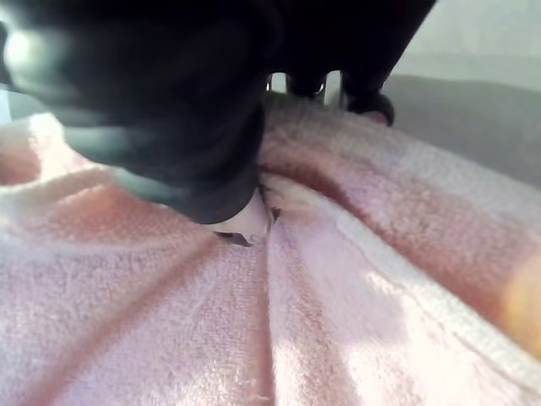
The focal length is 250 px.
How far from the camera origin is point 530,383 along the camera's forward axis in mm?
95

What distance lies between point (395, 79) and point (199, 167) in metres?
0.110

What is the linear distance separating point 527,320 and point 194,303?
0.141 m

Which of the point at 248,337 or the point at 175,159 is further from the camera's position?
the point at 248,337

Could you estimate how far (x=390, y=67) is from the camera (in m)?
0.089

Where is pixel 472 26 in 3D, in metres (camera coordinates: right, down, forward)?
(0.095, -0.084, 0.114)

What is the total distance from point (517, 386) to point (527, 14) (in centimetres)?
15.9

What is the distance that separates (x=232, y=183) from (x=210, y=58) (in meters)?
0.037

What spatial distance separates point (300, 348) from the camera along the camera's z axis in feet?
0.314

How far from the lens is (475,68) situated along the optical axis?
115 millimetres

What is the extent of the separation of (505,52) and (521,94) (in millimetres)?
20

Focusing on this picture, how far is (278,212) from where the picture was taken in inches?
4.23

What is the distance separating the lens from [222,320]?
3.92 inches

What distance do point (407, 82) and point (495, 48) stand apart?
3.9 cm

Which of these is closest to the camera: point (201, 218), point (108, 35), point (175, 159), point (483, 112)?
point (108, 35)

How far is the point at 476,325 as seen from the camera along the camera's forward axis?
10.1 centimetres

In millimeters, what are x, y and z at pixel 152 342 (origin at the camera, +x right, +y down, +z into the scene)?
(-40, 48, 95)

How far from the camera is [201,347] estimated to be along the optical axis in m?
0.096

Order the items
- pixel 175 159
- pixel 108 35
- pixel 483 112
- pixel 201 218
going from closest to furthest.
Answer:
pixel 108 35, pixel 175 159, pixel 201 218, pixel 483 112

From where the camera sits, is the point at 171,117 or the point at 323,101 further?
the point at 323,101

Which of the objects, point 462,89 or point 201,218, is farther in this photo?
point 462,89

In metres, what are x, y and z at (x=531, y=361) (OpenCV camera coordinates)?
(0.107, 0.060, 0.098)

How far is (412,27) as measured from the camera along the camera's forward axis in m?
0.070
